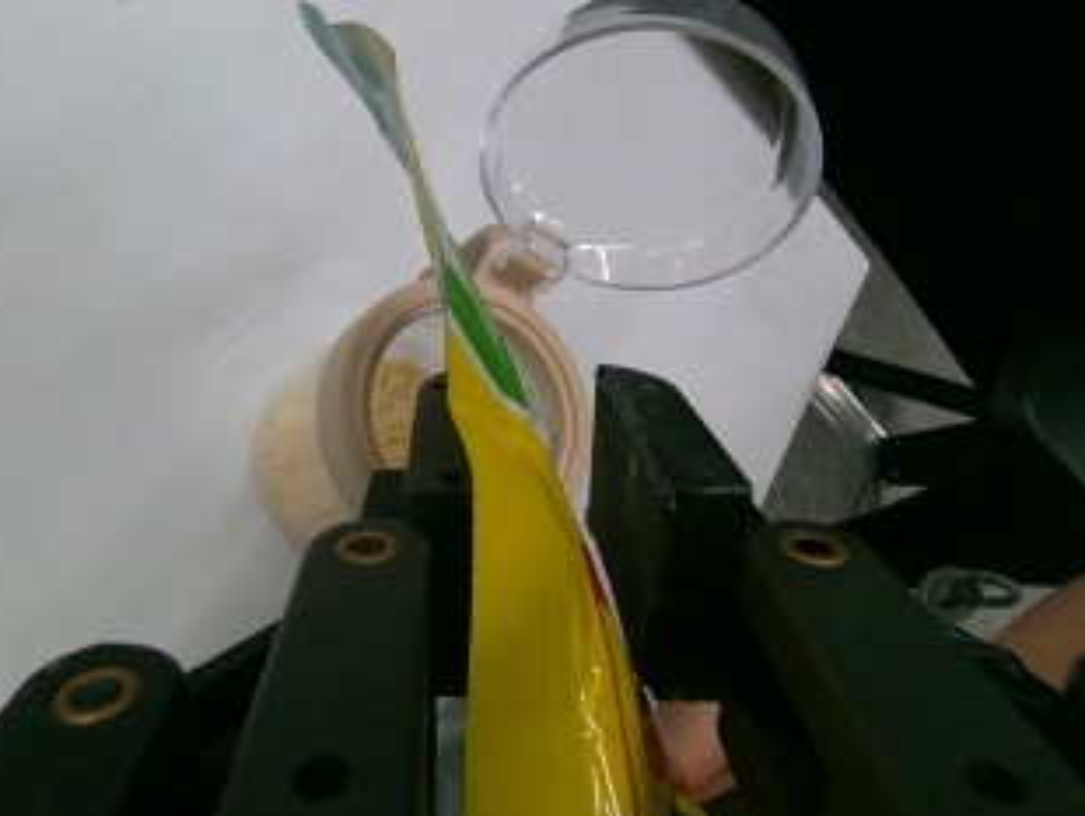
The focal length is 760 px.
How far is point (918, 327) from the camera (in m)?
1.525
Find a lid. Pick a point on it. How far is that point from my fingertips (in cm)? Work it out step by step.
Where the fingertips would meet: at (533, 434), depth: about 11.2 cm
Lid: at (652, 113), depth: about 18.5 cm
Ahead = object depth - fingertip depth = 18.5 - 11.2 = 7.3 cm
Right of the fingertips: about 3.6 cm
Down from the fingertips: about -7.7 cm
Distance = sqrt(ahead^2 + right^2 + down^2) = sqrt(7.3^2 + 3.6^2 + (-7.7)^2) = 11.2 cm
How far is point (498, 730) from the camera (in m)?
0.070
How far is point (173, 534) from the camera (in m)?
0.254
